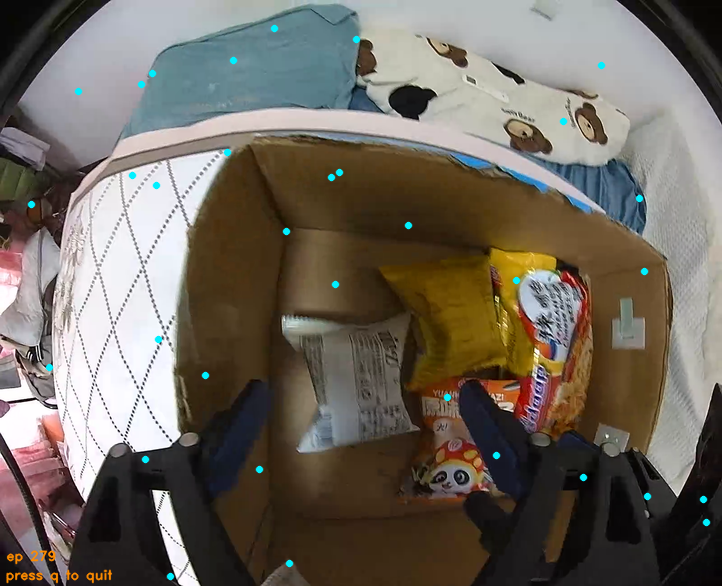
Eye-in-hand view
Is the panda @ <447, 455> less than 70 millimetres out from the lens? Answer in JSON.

{"answer": false}

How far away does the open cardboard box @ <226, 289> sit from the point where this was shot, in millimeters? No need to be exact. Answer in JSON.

{"answer_mm": 108}

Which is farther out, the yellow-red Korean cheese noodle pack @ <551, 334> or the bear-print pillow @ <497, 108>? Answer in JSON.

{"answer": "bear-print pillow"}

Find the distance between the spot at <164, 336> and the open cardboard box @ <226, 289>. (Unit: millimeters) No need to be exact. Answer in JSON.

{"answer_mm": 112}

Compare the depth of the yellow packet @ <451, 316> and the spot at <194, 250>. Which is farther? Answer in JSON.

{"answer": "yellow packet @ <451, 316>"}

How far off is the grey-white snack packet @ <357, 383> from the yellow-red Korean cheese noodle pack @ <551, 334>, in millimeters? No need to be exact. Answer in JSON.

{"answer_mm": 146}

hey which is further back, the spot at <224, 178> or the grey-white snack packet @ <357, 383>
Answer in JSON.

{"answer": "grey-white snack packet @ <357, 383>"}

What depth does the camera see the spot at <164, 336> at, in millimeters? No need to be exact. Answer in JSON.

{"answer_mm": 168}

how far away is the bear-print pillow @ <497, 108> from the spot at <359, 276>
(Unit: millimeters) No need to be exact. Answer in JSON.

{"answer_mm": 767}

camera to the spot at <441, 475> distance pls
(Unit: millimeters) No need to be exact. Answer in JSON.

{"answer_mm": 165}

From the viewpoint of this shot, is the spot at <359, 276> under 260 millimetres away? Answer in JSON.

{"answer": true}

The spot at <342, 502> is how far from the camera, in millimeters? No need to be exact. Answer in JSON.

{"answer_mm": 180}

